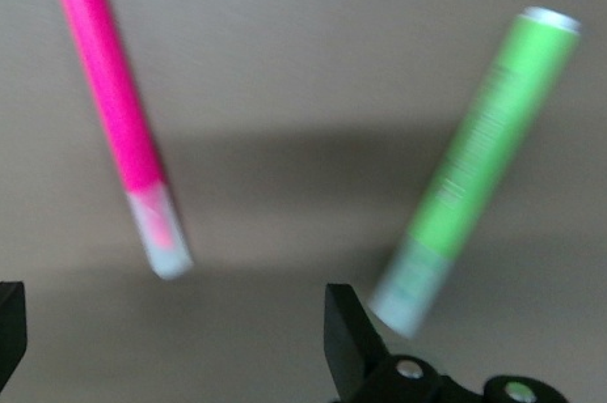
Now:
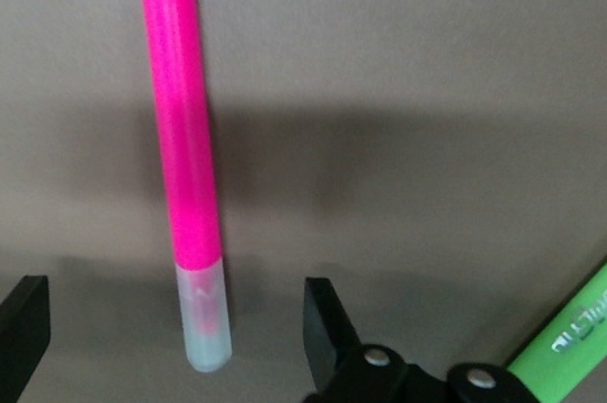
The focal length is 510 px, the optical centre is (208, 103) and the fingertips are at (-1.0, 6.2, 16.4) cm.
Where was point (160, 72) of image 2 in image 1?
[79, 44]
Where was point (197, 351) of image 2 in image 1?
[158, 261]
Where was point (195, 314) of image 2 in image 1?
[150, 230]
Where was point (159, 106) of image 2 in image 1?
[87, 69]
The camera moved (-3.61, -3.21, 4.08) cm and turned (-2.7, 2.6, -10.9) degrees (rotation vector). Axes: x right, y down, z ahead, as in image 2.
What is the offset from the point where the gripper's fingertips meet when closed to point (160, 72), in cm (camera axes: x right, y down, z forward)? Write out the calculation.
Same point in image 1: (79, 44)
Lens distortion: small
With the camera's turn undone = (79, 44) rotated by (2.7, -2.6, 10.9) degrees = (69, -7)
Shift in x = 69 - 160 = -91 px
Pixels from centre = 69 - 208 = -139 px
Depth = (focal length · move right - pixels from centre · move ahead) / shift = (510 · (-3.61) - (-139) · 4.08) / (-91) = (-1841.1 - (-567.12)) / (-91) = -1273.98 / (-91) = 14.0 cm
Right of the camera = (x - centre x) · depth / focal length = (160 - 208) · 14.0 / 510 = -1.3 cm
Down from the camera = (y - centre y) · depth / focal length = (72 - 103) · 14.0 / 510 = -0.9 cm
Offset = (right, down, depth) - fingertips = (-1.3, -0.9, 14.0) - (-1.0, 6.2, 16.4) = (-0.3, -7.1, -2.4) cm
Between the fingers? no
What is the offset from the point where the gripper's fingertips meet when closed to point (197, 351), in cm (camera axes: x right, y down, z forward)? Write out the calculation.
Same point in image 1: (158, 261)
Lens distortion: small
With the camera's turn undone = (158, 261) rotated by (2.7, -2.6, 10.9) degrees = (109, 222)
Shift in y = 222 - 351 = -129 px
Pixels from centre = 222 - 103 = 119 px
Depth = (focal length · move down - pixels from centre · move ahead) / shift = (510 · (-3.21) - 119 · 4.08) / (-129) = (-1637.1 - 485.52) / (-129) = -2122.62 / (-129) = 16.5 cm
Right of the camera = (x - centre x) · depth / focal length = (197 - 208) · 16.5 / 510 = -0.4 cm
Down from the camera = (y - centre y) · depth / focal length = (351 - 103) · 16.5 / 510 = 8.0 cm
Offset = (right, down, depth) - fingertips = (-0.4, 8.0, 16.5) - (-1.0, 6.2, 16.4) = (0.6, 1.8, 0.1) cm
Between the fingers? no
